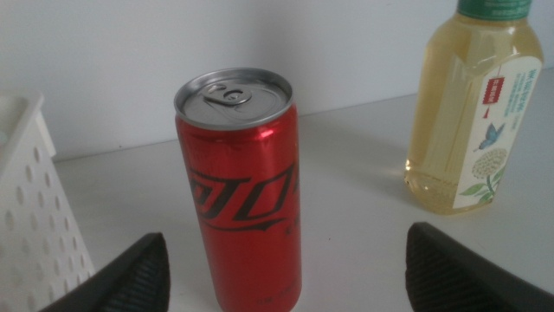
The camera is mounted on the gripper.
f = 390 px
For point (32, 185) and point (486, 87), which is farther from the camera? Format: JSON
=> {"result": "point (486, 87)"}
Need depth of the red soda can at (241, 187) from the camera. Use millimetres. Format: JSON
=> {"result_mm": 169}
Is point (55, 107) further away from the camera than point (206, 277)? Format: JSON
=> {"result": true}
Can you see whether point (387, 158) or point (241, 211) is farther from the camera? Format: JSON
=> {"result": "point (387, 158)"}
